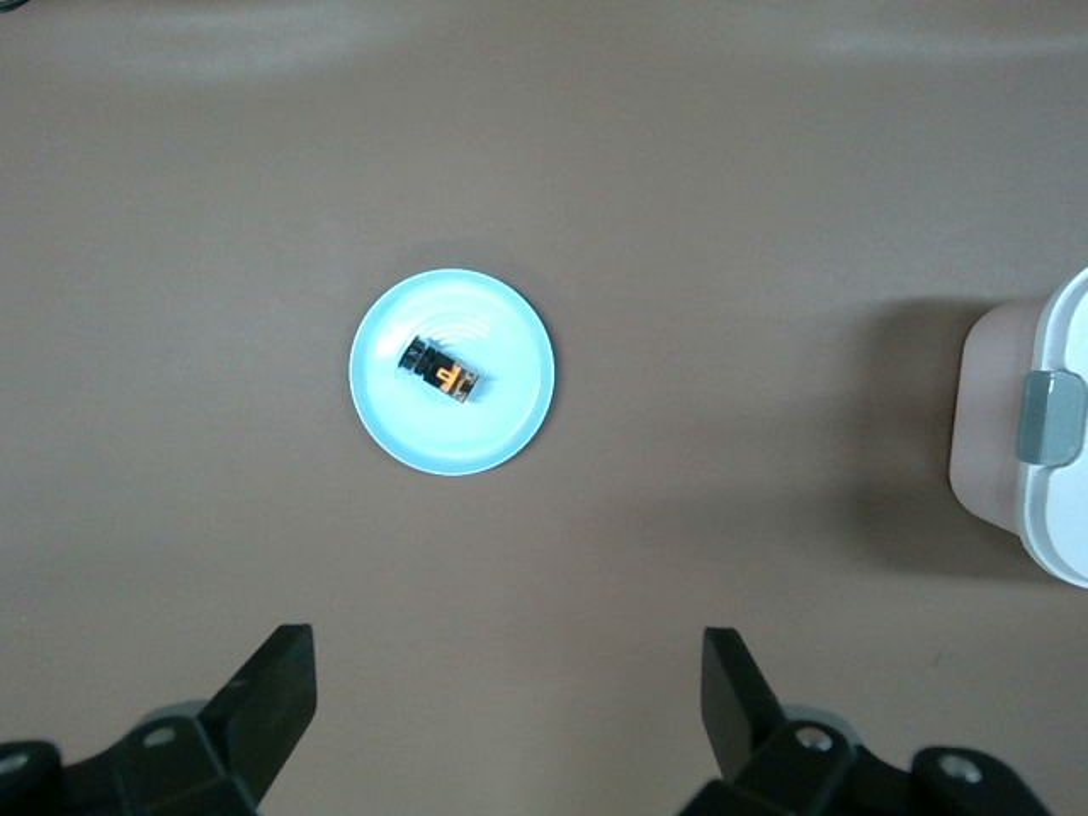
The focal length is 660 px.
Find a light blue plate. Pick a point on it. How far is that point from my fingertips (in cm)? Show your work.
Where the fingertips would meet: pixel (508, 664), depth ~ 16.4 cm
Light blue plate: pixel (466, 313), depth ~ 59.8 cm
Ahead = object depth - fingertip depth = 59.8 - 16.4 = 43.4 cm
Right of the fingertips ~ -6.5 cm
Down from the fingertips ~ -15.4 cm
Distance = sqrt(ahead**2 + right**2 + down**2) = sqrt(43.4**2 + (-6.5)**2 + (-15.4)**2) = 46.5 cm
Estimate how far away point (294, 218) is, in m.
0.603
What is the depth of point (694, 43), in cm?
58.7
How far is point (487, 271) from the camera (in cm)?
60.5
